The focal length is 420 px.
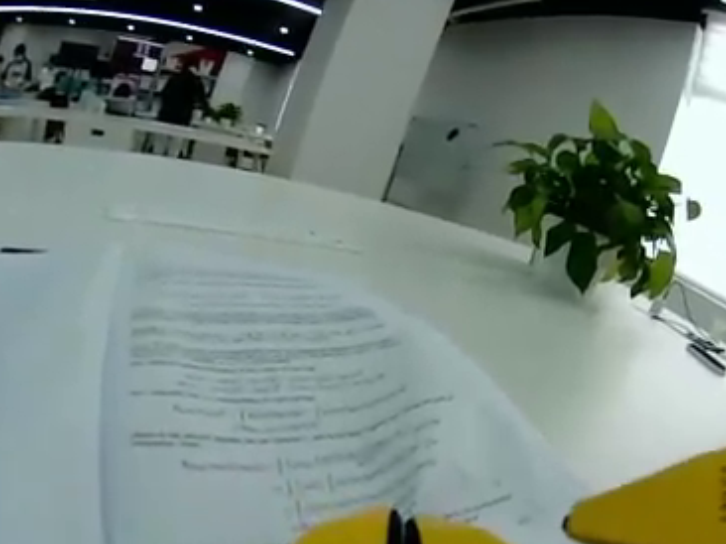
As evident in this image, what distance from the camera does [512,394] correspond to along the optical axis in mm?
245

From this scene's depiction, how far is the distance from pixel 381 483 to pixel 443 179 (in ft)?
11.045

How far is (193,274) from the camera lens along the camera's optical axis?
0.243m

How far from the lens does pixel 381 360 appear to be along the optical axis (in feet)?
0.652

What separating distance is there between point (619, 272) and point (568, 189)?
0.680ft

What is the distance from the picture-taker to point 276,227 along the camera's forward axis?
49.0 cm

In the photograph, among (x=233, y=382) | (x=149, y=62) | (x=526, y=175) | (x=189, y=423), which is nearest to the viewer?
(x=189, y=423)

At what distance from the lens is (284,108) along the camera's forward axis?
2984 mm

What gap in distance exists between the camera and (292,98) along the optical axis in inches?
114.35

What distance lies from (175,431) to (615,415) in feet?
0.954

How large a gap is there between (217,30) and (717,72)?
6.575 metres

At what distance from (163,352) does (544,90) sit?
10.726ft

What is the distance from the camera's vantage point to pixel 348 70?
8.450 ft

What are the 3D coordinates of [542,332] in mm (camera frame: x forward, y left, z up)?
(406, -188, -61)

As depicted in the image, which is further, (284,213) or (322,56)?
(322,56)

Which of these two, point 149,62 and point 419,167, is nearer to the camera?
point 419,167

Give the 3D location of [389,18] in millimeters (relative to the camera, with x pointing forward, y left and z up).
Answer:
(2523, -140, 1771)

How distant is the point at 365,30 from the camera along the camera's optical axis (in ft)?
8.196

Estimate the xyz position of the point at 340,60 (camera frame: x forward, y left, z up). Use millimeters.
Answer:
(2523, 176, 1406)

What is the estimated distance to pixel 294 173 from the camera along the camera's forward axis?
2707 millimetres

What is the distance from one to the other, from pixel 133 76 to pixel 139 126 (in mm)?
2911

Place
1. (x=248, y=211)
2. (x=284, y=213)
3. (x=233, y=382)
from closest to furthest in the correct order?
1. (x=233, y=382)
2. (x=248, y=211)
3. (x=284, y=213)

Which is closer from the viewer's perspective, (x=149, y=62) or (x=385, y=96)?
(x=385, y=96)
